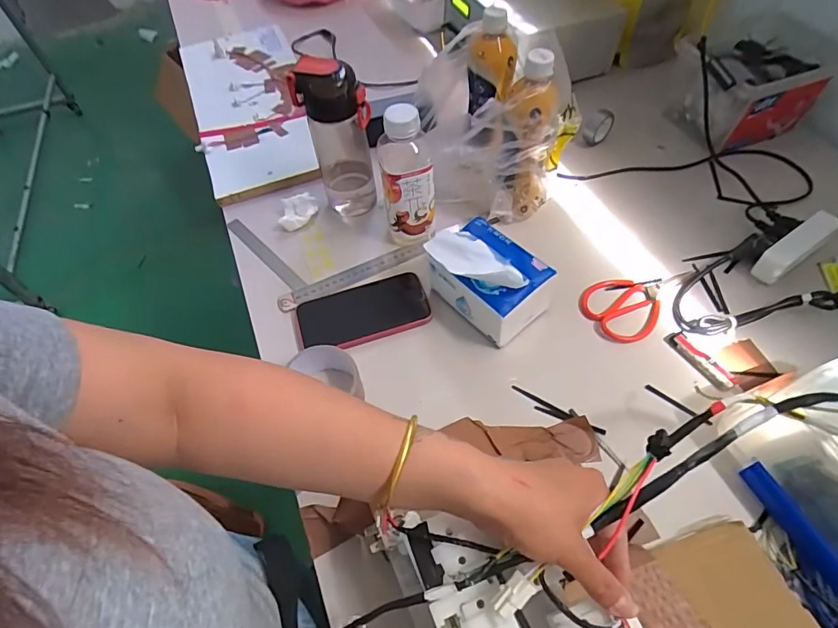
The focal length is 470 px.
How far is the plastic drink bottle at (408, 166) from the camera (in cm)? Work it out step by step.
Edge pixels: (396, 104), (418, 241)
True size ≈ 17.6 cm
Size in the image = sqrt((418 - 396)^2 + (241 - 104)^2) = 139 px
Distance from the camera = focal length * true size / size in the image = 470 * 17.6 / 139 = 59.5 cm
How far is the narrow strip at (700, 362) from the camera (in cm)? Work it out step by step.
Edge pixels: (670, 334), (732, 388)
True size ≈ 9.3 cm
Size in the image = sqrt((732 - 670)^2 + (388 - 334)^2) = 82 px
Distance from the camera = focal length * true size / size in the image = 470 * 9.3 / 82 = 53.3 cm
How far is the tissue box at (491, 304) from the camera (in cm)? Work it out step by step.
Edge pixels: (446, 229), (544, 312)
True size ≈ 15.2 cm
Size in the image = sqrt((544 - 446)^2 + (312 - 229)^2) = 128 px
Distance from the camera = focal length * true size / size in the image = 470 * 15.2 / 128 = 55.8 cm
